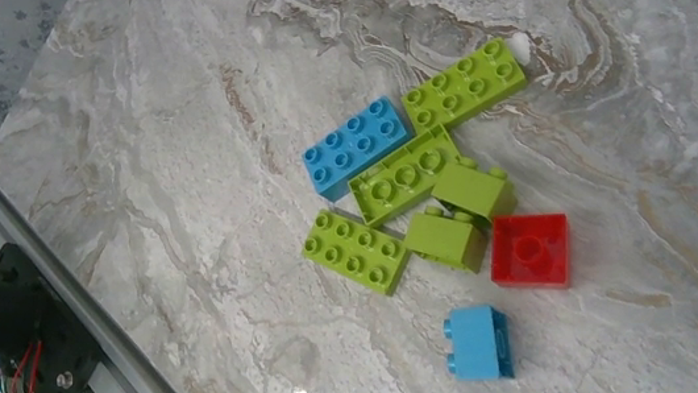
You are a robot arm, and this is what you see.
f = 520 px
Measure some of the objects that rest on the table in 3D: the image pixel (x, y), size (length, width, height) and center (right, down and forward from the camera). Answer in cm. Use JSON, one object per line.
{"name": "blue toy brick", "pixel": [481, 346], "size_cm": [3.1, 2.5, 3.2], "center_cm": [6.3, 7.0, 24.3]}

